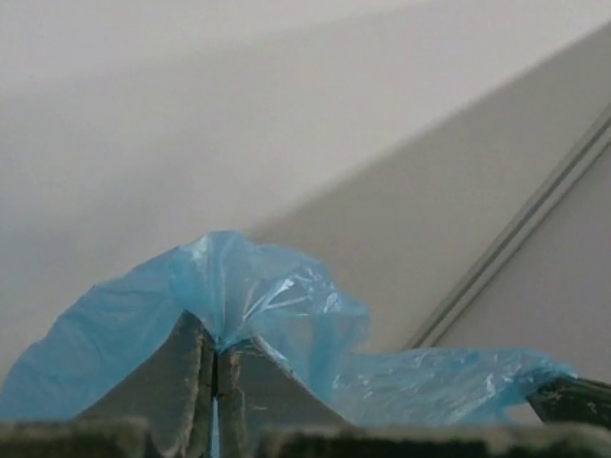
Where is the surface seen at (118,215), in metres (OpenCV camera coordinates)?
(-0.180, -0.013, 0.577)

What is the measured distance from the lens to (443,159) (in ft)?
2.580

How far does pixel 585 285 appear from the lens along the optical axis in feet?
3.045

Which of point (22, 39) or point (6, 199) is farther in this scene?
point (6, 199)

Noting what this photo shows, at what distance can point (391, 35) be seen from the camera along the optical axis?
0.607 metres

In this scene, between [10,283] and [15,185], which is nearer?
[15,185]

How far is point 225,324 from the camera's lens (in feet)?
0.394

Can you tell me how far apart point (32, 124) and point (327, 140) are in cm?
30.4

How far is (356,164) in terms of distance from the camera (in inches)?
27.89

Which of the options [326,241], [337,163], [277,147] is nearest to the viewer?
[277,147]

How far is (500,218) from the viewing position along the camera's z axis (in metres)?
0.959

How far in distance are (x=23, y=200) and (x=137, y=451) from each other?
529 mm

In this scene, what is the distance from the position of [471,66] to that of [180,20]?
0.352 m

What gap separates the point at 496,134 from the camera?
810 millimetres

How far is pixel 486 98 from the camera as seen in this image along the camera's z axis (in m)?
0.748

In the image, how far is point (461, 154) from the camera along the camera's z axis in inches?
31.48

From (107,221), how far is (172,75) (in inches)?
6.18

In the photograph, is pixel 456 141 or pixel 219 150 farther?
pixel 456 141

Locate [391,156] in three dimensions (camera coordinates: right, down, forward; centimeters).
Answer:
(9.5, -8.3, 73.0)

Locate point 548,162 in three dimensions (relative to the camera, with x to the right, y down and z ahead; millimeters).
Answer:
(336, -94, 920)

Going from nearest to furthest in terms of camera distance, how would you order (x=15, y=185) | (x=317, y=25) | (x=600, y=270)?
(x=15, y=185) < (x=317, y=25) < (x=600, y=270)

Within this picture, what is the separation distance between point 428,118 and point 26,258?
457 millimetres

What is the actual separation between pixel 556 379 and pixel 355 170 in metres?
0.433
